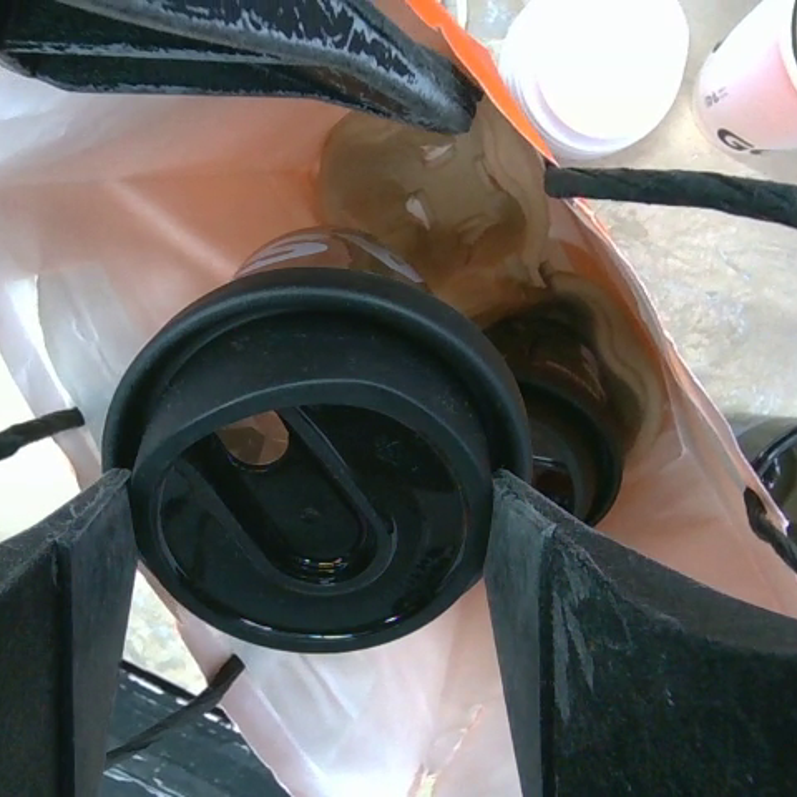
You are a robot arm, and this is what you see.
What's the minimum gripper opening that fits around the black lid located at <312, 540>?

I'd put it at 3.0 inches.

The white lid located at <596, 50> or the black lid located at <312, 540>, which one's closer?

Pretty sure it's the black lid.

